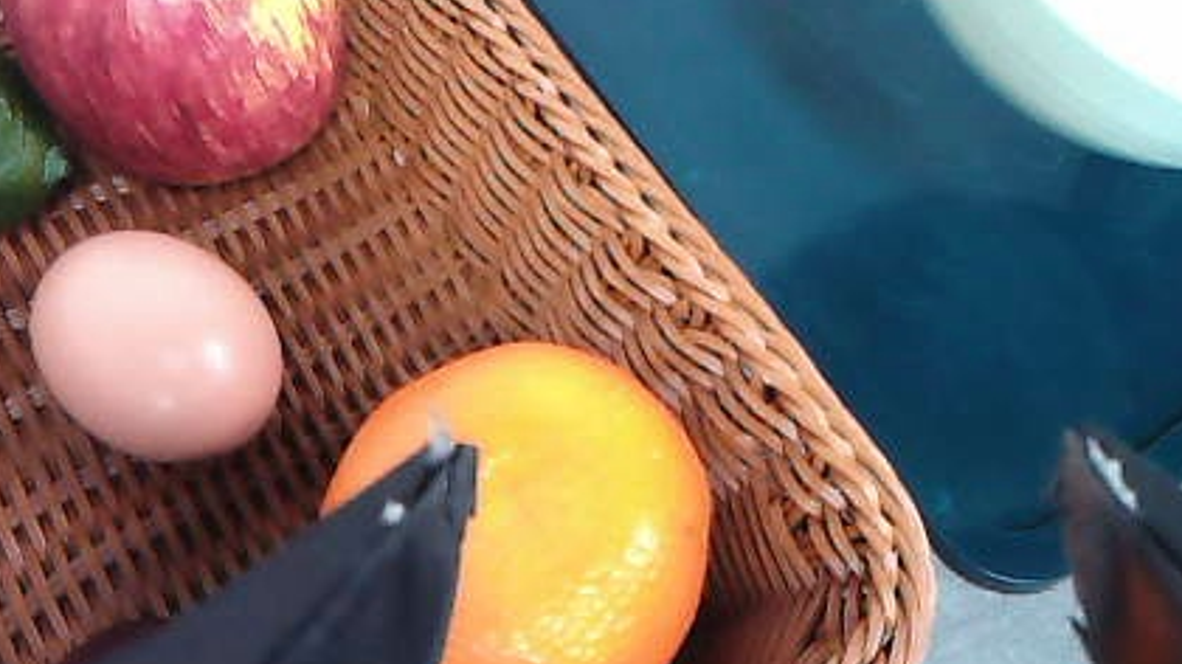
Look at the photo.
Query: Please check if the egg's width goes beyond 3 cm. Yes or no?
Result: Yes
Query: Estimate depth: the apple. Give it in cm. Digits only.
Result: 27.9
